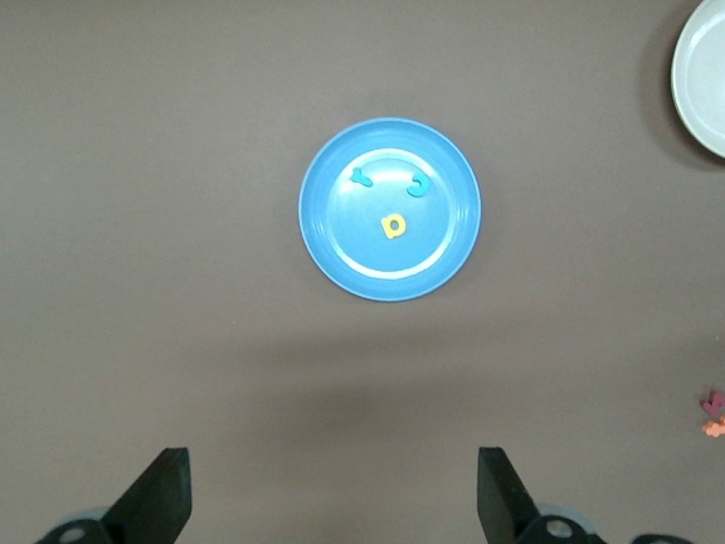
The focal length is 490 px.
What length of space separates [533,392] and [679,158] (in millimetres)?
316

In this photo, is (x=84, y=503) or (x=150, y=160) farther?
(x=84, y=503)

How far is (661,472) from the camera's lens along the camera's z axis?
1.904 feet

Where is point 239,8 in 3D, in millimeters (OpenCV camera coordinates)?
(-135, -290, 534)

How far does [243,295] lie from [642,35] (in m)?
0.53

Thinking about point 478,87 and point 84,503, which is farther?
point 84,503

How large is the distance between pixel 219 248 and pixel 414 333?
24.4 centimetres

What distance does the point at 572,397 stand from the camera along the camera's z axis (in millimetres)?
573

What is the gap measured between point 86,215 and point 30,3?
0.24m

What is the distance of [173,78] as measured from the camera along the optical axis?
1.775 feet

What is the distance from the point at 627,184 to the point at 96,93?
1.993 feet

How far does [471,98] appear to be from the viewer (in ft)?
1.78

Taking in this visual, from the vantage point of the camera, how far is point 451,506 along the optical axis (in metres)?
0.58

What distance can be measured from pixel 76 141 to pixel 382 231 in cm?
35.9

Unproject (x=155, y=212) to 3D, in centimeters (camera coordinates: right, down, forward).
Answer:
(-23.5, -6.8, 55.4)

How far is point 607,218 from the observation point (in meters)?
0.56

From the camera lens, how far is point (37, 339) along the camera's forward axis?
568 millimetres

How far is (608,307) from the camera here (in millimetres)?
564

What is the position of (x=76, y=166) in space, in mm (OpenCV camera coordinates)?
(-324, -119, 550)

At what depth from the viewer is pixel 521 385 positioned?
0.57 m
